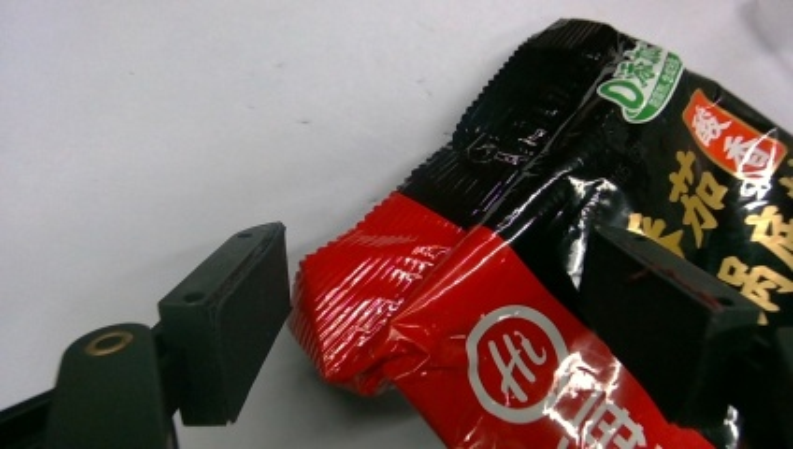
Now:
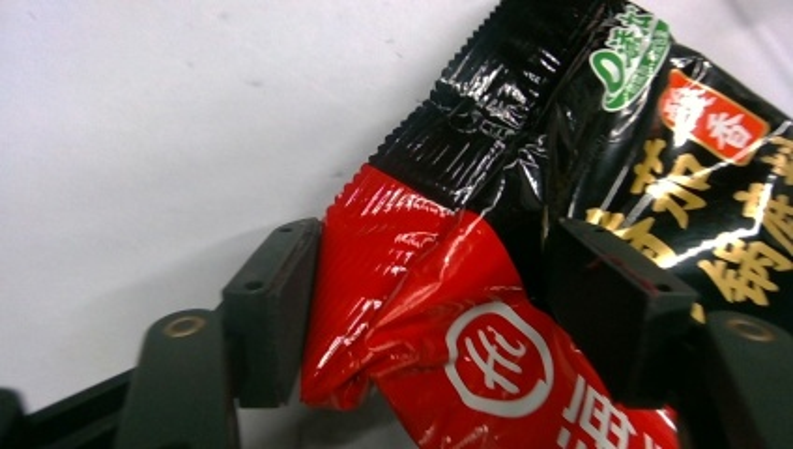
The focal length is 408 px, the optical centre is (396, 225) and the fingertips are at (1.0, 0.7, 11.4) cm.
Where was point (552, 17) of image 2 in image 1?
[562, 59]
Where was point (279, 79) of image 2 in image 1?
[325, 117]
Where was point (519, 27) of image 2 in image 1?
[531, 71]
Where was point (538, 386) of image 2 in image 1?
[549, 395]
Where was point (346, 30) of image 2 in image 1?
[383, 73]
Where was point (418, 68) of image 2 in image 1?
[446, 104]
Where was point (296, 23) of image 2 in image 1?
[340, 68]
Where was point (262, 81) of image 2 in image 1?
[310, 119]
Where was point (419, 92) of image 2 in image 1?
[447, 126]
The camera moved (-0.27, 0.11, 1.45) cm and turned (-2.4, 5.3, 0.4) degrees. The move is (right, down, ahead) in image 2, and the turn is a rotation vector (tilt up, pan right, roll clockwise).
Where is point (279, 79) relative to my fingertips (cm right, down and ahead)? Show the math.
Match in image 1: (325, 117)
Lens distortion: small
Without the rotation = (325, 117) rotated by (2.4, -5.3, -0.4) degrees = (283, 97)
Disparity in y = 97 - 79 = 18 px
Pixels from centre = 97 - 225 = -128 px
Depth = (focal length * move down - pixels from centre * move ahead) / disparity = (408 * 0.11 - (-128) * 1.45) / 18 = (44.88 - (-185.6)) / 18 = 230.48 / 18 = 12.8 cm
Right of the camera = (x - centre x) * depth / focal length = (279 - 396) * 12.8 / 408 = -3.7 cm
Down from the camera = (y - centre y) * depth / focal length = (79 - 225) * 12.8 / 408 = -4.6 cm
From the fingertips = (right, down, depth) - fingertips = (-3.7, -4.6, 12.8) - (1.0, 0.7, 11.4) = (-4.7, -5.3, 1.4) cm
Between the fingers? no
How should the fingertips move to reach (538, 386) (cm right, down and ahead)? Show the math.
Match in image 1: (549, 395)
Lens distortion: small
Without the rotation = (549, 395) rotated by (2.4, -5.3, -0.4) degrees = (506, 370)
Disparity in x = 506 - 538 = -32 px
Pixels from centre = 506 - 396 = 110 px
Depth = (focal length * move right - pixels from centre * move ahead) / disparity = (408 * (-0.27) - 110 * 1.45) / (-32) = (-110.16 - 159.5) / (-32) = -269.66 / (-32) = 8.4 cm
Right of the camera = (x - centre x) * depth / focal length = (538 - 396) * 8.4 / 408 = 2.9 cm
Down from the camera = (y - centre y) * depth / focal length = (386 - 225) * 8.4 / 408 = 3.3 cm
From the fingertips = (right, down, depth) - fingertips = (2.9, 3.3, 8.4) - (1.0, 0.7, 11.4) = (1.9, 2.6, -3.0) cm
Between the fingers? maybe
